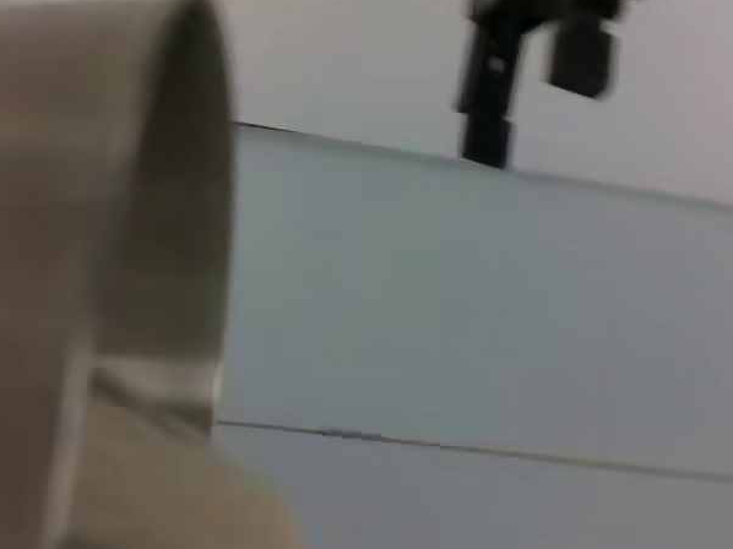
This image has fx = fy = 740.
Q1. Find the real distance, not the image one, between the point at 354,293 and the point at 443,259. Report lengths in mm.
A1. 103

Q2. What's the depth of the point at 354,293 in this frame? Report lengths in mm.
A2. 641

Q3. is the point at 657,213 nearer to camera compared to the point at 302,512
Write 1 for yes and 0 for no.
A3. 0

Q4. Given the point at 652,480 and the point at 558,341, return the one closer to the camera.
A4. point at 652,480

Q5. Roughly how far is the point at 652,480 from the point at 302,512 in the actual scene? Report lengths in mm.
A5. 259

